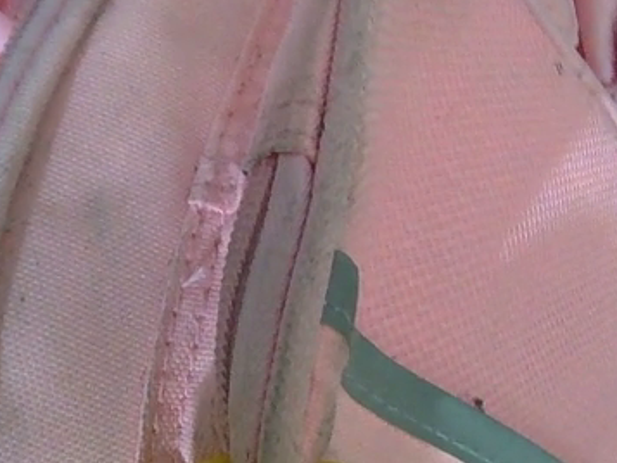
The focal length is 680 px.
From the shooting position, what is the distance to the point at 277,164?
99 mm

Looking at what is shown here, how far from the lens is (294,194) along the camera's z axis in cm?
9.6

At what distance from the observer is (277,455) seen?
0.260ft

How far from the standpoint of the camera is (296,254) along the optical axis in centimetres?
9.1

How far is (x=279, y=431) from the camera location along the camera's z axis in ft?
0.265

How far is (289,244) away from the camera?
92 millimetres

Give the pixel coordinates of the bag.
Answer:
[282,349]

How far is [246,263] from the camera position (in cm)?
9.3
